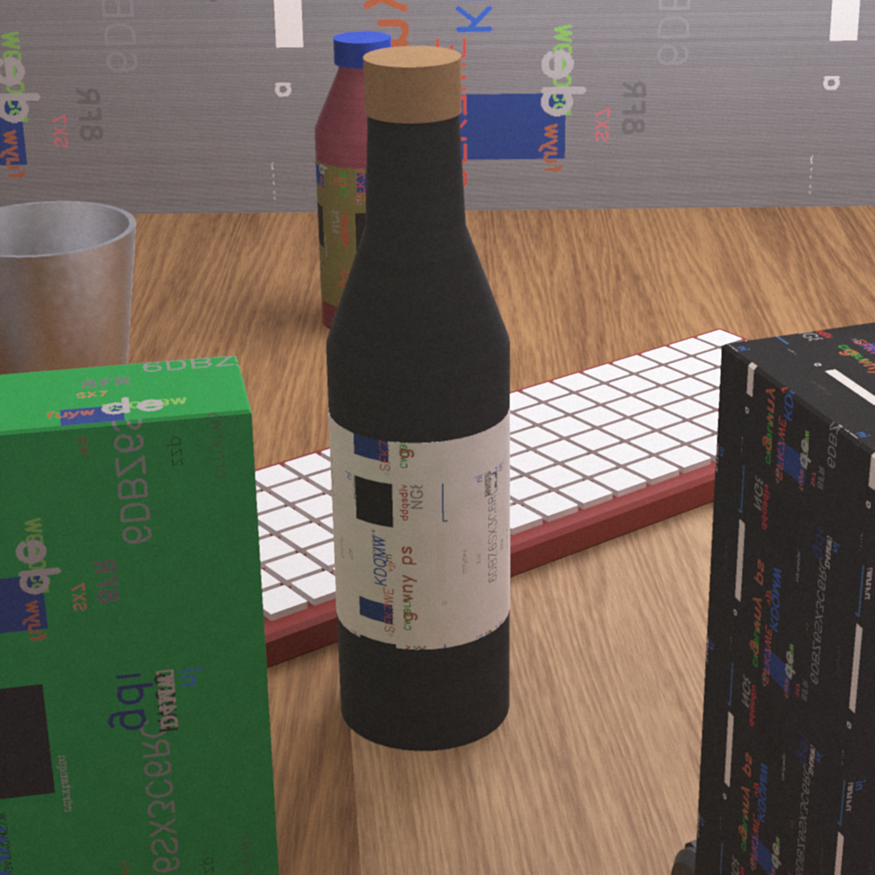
**Question:** Along the viewing direction, how far away is the cup seen at (65,288)? (in cm) A rough figure will do. Answer in JSON.
**Answer:** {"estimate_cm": 84}

**Question:** Along the viewing direction, how far away is the point at (642,0)? (in cm) A rough figure will do. Answer in JSON.
**Answer:** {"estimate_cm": 116}

**Question:** Along the viewing direction, how far away is the bottle seen at (419,432)? (in cm) A rough figure will do. Answer in JSON.
**Answer:** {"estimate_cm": 59}

**Question:** Along the viewing direction, how far away is the point at (787,667)? (in cm) A rough figure will do. Answer in JSON.
**Answer:** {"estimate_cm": 41}

**Question:** Along the viewing direction, how far away is the point at (740,871)? (in cm) A rough figure will do. Answer in JSON.
**Answer:** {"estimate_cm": 45}

**Question:** Along the viewing direction, how far away is the point at (230,831)? (in cm) A rough figure will do. Answer in JSON.
**Answer:** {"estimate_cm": 50}

**Question:** Would you say the point at (271,26) or the point at (23,598) is farther from the camera? Answer in JSON.
**Answer:** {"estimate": "point at (271,26)"}

**Question:** Work out how far the point at (571,805) is from the camera's viewpoint. (in cm) A rough figure will do. Answer in JSON.
**Answer:** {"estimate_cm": 61}

